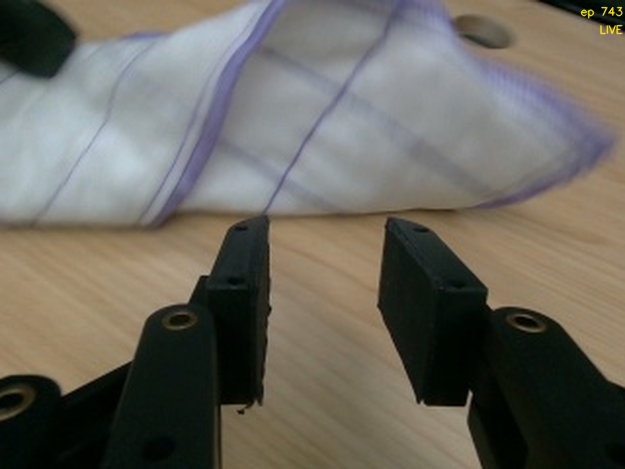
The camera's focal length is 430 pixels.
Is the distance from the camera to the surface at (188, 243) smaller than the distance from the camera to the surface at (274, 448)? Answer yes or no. no
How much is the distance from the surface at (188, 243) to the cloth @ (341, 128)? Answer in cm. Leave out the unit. 8.6
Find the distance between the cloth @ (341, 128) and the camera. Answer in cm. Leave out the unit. 18.9
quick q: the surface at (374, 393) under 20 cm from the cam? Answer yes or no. yes
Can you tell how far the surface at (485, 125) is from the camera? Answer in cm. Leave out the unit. 18.7
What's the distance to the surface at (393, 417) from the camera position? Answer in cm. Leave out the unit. 16.3
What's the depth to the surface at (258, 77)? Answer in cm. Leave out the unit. 17.8
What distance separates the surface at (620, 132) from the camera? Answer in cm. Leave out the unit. 29.7
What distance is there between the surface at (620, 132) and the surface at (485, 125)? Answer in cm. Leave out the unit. 17.3
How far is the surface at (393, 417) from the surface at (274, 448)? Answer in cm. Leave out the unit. 4.7
